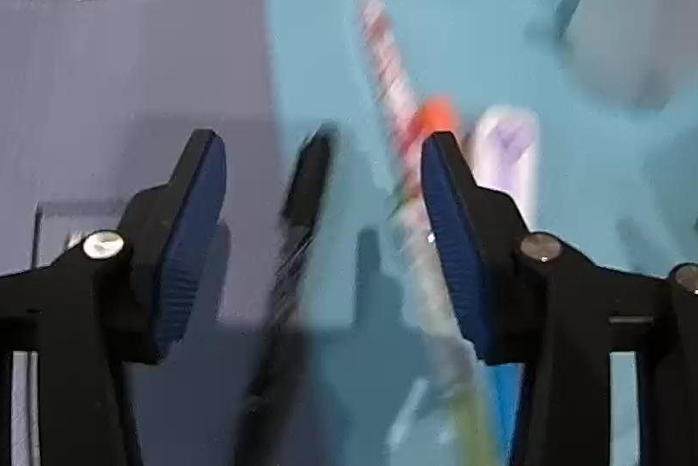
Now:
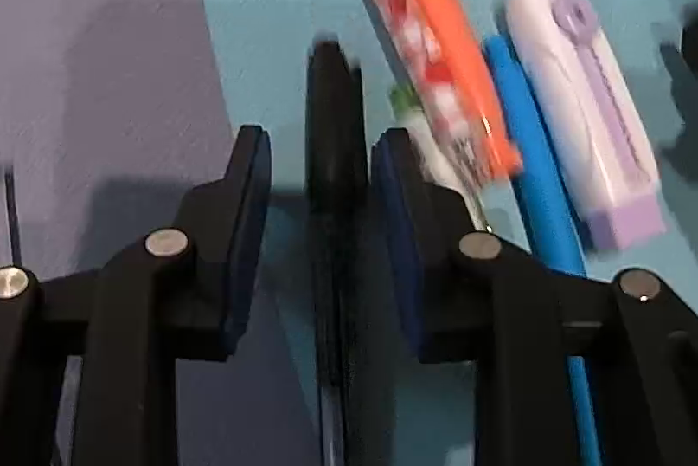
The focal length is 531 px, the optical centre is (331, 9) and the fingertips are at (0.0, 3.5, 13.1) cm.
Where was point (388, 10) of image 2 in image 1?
[401, 140]
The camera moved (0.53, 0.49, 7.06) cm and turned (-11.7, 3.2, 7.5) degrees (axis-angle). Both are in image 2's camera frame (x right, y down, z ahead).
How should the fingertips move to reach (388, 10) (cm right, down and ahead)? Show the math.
In image 1: (401, 140)
Lens distortion: too large to triangulate
Depth by eye ~ 13.7 cm
Right of the camera = (x - centre x) * depth / focal length = (388 - 331) * 13.7 / 531 = 1.5 cm
Down from the camera = (y - centre y) * depth / focal length = (10 - 9) * 13.7 / 531 = 0.0 cm
Offset = (right, down, depth) - fingertips = (1.5, 0.0, 13.7) - (0.0, 3.5, 13.1) = (1.5, -3.5, 0.6) cm
If I closed now, would that point be between the fingertips? no
